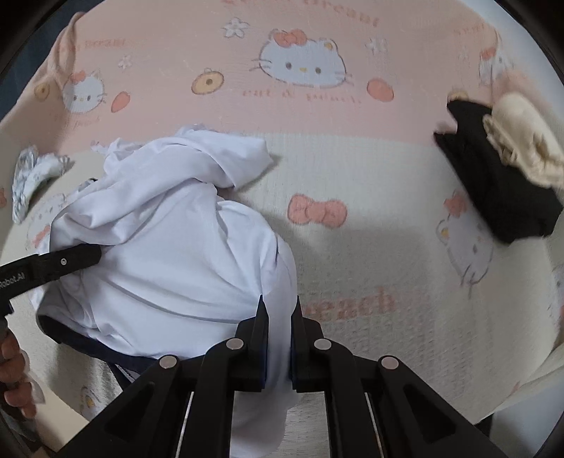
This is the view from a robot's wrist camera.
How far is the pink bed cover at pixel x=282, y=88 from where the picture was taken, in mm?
About 324 mm
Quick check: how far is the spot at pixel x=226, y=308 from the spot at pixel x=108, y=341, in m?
About 0.103 m
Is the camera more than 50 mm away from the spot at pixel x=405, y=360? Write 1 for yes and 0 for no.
1
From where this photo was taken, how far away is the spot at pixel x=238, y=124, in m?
About 0.275 m
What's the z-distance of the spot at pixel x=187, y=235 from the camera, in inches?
About 5.8 in
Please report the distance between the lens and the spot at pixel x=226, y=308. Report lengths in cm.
About 12.7 cm
